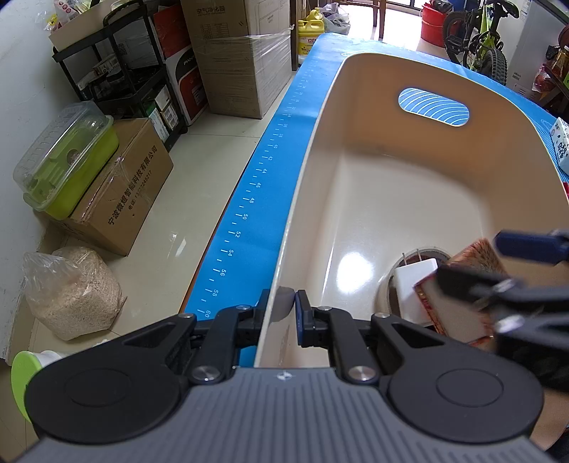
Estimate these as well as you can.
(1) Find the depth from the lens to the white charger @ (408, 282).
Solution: 17.2 cm
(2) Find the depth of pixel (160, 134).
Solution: 83.8 cm
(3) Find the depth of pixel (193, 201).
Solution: 80.0 cm
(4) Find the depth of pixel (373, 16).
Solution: 145.0 cm
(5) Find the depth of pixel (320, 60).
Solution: 39.2 cm
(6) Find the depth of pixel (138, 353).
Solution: 6.1 cm
